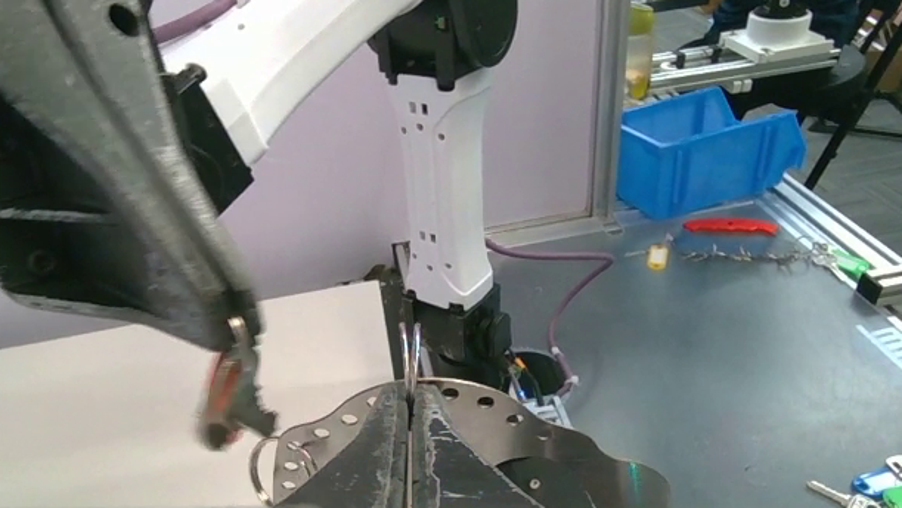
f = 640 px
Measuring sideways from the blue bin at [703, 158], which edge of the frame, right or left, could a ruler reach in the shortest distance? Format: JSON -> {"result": "right"}
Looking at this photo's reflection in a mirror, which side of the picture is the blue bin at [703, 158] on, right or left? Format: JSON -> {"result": "left"}
